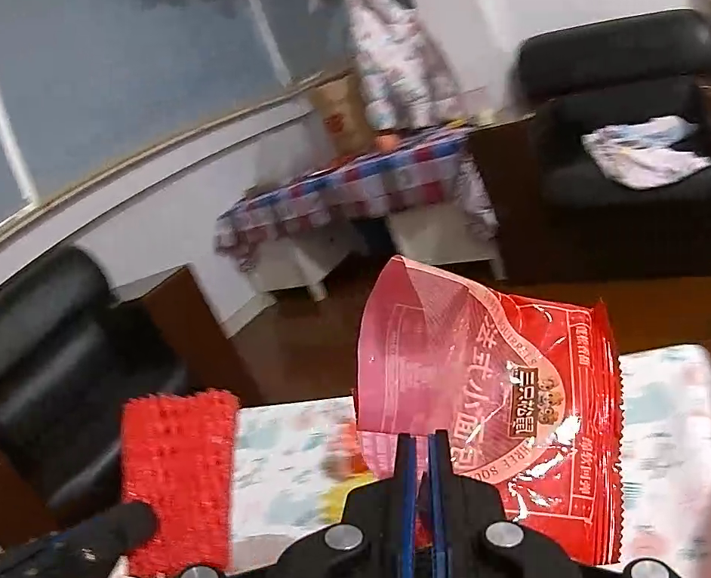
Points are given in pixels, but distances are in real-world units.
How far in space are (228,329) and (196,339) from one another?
100.0cm

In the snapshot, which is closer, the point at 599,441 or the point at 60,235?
the point at 599,441

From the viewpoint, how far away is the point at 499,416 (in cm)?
12.0

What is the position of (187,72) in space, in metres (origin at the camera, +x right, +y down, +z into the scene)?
(-0.865, -1.083, 2.041)

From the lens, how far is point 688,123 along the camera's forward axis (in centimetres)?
115.9

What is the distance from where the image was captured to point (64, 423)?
48.99 inches

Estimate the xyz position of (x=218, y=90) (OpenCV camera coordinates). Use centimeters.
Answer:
(-73.5, -102.9, 219.7)

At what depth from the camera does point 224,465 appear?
0.624 feet

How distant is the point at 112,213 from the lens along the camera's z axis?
175.8cm

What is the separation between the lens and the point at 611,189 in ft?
3.69

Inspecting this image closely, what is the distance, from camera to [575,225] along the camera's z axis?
49.70 inches

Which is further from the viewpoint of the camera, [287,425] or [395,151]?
[395,151]

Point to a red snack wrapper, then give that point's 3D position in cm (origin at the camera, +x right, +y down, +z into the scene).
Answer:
[503, 392], at (4.1, 2.9, 12.3)

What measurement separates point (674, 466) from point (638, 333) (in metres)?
0.97

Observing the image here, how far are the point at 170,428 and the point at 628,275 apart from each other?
138.4 centimetres

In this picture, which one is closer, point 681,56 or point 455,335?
point 455,335

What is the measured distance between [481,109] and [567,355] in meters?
1.38

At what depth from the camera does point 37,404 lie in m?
1.22
